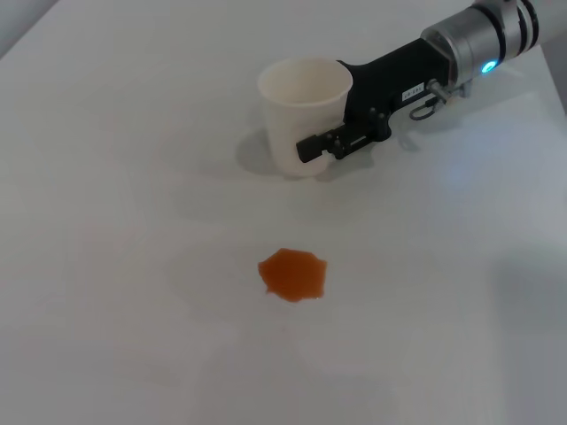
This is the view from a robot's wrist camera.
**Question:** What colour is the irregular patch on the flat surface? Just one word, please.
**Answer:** Orange

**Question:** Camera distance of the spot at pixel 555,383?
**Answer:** 335 mm.

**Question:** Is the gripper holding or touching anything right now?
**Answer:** It appears to be gripping a white cup.

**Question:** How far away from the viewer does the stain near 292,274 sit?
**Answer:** 391 mm.

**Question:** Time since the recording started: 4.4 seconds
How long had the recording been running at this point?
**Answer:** 4.4 seconds

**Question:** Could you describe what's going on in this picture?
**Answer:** A robot arm with a black gripper reaches in from the upper right toward a white cup on a pale, mostly bare surface. Nearer the middle of the surface there is a small, irregular orange-brown patch.

